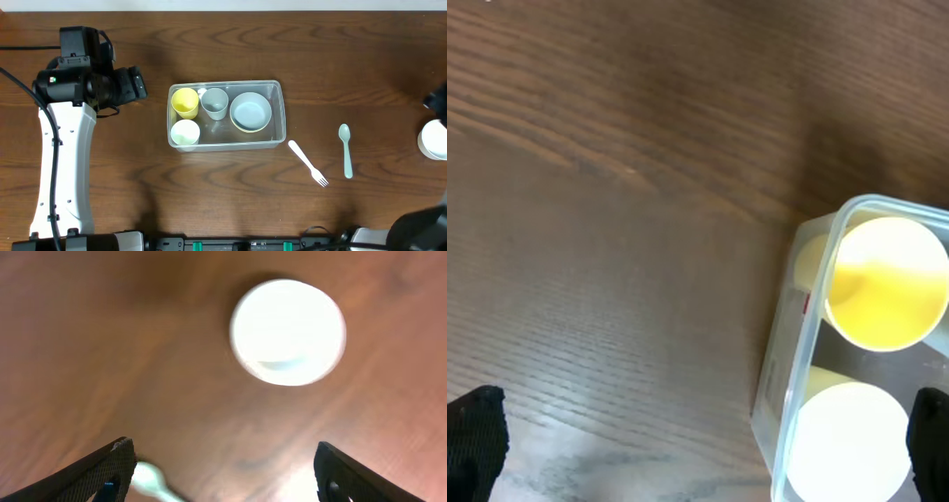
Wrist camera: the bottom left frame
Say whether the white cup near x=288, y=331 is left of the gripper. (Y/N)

N

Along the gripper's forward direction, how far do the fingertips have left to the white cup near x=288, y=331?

0.227 meters

